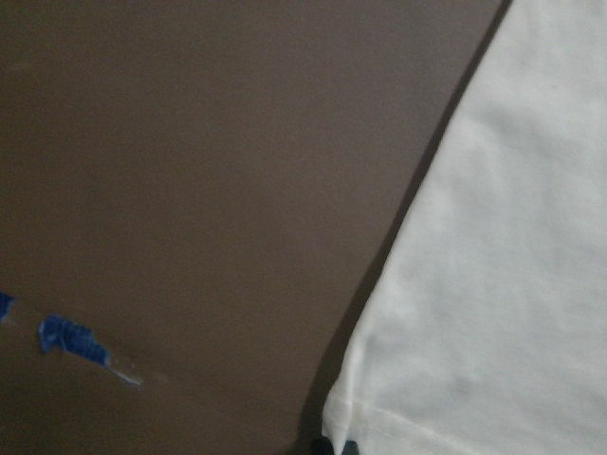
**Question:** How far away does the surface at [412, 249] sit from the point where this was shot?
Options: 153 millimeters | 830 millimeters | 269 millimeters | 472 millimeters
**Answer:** 153 millimeters

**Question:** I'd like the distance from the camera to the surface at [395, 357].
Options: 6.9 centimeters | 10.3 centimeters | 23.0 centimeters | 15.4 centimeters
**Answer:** 15.4 centimeters

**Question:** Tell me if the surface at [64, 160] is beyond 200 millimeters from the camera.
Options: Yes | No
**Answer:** No

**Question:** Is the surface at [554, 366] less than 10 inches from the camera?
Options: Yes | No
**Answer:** Yes

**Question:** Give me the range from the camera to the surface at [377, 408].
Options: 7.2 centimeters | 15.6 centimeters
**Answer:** 15.6 centimeters

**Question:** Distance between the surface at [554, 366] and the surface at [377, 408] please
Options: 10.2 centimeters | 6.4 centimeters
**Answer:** 6.4 centimeters

